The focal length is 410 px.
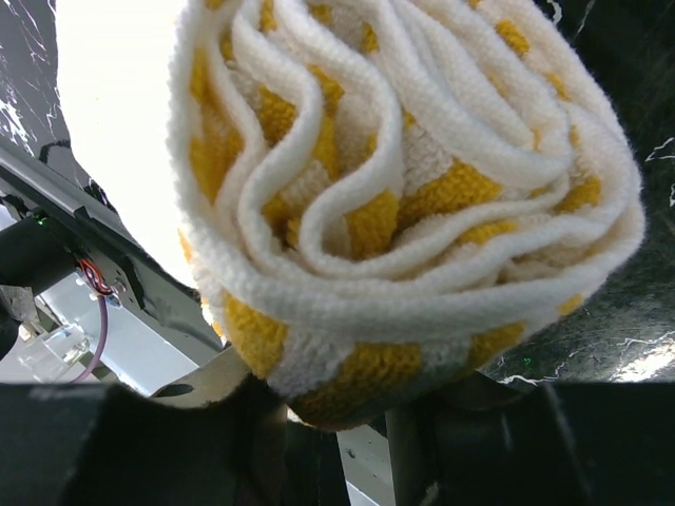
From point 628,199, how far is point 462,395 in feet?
0.145

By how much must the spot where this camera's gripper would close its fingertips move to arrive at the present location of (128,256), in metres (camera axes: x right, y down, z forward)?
(-0.174, -0.020, 0.189)

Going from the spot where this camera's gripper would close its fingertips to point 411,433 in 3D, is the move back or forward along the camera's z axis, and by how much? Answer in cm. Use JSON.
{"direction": "back", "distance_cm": 6.9}

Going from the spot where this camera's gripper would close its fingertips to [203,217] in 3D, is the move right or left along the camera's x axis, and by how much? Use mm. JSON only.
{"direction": "left", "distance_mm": 21}

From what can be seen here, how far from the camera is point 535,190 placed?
0.071 m

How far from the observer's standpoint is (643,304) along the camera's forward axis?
0.371 feet

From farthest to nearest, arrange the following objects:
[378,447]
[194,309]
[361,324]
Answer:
[194,309]
[378,447]
[361,324]

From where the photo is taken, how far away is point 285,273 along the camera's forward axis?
0.219 feet

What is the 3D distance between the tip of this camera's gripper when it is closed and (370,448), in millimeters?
176

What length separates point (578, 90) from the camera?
2.98 inches

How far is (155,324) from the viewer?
400mm

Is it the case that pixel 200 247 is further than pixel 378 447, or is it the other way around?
pixel 378 447

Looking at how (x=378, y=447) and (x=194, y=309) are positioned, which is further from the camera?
(x=194, y=309)

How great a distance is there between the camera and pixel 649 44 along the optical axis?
8.1 cm

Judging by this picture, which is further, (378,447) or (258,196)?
(378,447)

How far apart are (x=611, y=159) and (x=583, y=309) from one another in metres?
0.069

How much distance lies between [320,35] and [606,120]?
5.4 centimetres

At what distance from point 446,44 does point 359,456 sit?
0.293 meters

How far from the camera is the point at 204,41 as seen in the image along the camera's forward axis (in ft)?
0.229

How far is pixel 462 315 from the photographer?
0.066 metres

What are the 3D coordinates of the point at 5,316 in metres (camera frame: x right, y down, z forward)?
(-0.279, 0.049, 0.339)

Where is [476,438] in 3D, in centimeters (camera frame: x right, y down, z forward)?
(1.6, 2.2, 5.0)

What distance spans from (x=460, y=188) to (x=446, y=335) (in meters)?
0.025

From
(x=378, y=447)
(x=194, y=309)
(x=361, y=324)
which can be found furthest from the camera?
(x=194, y=309)

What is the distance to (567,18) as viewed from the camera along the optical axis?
85mm

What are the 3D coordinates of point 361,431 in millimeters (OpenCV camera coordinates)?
(13, 116, 275)
